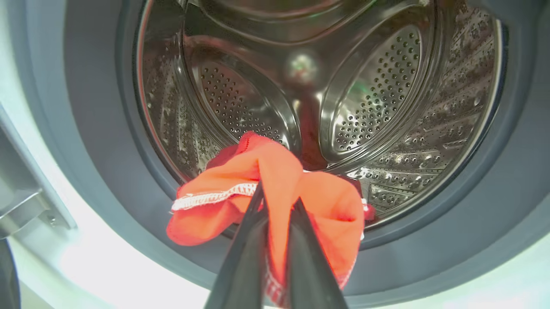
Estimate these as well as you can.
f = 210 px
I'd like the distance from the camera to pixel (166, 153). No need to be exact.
~25 cm
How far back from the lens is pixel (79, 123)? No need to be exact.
~14 cm
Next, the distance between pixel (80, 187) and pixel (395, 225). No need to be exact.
~27 cm
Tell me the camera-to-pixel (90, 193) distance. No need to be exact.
~16 cm
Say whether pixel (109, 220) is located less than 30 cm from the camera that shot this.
Yes
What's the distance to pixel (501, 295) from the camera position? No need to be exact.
~17 cm
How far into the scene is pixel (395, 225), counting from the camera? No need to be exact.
~20 cm
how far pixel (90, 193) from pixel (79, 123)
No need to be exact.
~6 cm
